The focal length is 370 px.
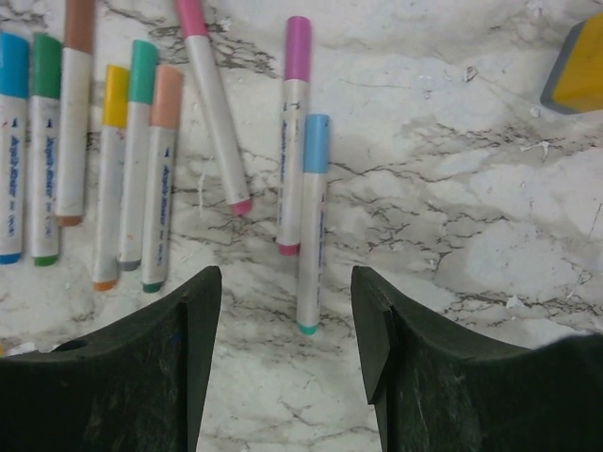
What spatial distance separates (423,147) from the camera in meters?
0.203

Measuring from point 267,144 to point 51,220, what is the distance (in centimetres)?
12.7

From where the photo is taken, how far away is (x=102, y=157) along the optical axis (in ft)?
0.638

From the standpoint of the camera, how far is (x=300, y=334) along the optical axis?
223mm

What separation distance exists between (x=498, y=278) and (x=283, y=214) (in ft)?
0.433

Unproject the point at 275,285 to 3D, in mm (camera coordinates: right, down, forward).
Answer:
(-16, 34, 218)

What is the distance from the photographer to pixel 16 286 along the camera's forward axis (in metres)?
0.218

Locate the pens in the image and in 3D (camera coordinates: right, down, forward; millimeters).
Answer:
[139, 169], at (-87, -31, 197)

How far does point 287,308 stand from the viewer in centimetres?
22.0

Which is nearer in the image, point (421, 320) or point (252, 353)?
point (421, 320)

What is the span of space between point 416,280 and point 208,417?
0.513 ft

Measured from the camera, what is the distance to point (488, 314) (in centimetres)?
22.0

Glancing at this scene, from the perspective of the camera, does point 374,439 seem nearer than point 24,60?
No

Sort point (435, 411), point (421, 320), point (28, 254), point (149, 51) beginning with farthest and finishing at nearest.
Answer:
point (28, 254)
point (149, 51)
point (421, 320)
point (435, 411)

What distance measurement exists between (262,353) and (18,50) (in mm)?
210

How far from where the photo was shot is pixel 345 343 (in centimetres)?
22.4

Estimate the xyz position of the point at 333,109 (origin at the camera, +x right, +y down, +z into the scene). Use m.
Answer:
(0.016, -0.063, 0.199)

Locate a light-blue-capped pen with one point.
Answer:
(311,226)

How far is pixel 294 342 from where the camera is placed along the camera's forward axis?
0.736 feet
